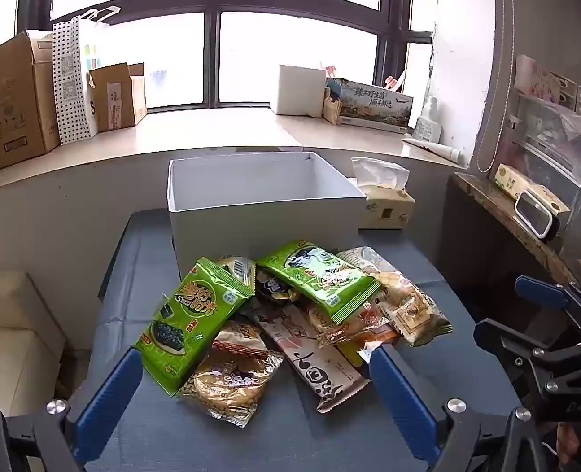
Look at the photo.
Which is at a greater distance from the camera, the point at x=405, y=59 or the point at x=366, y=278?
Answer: the point at x=405, y=59
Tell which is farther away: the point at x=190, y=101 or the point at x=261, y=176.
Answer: the point at x=190, y=101
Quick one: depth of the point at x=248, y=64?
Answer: 92.4 cm
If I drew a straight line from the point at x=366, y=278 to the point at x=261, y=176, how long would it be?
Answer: 33.2 cm
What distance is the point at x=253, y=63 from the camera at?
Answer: 92.8 cm
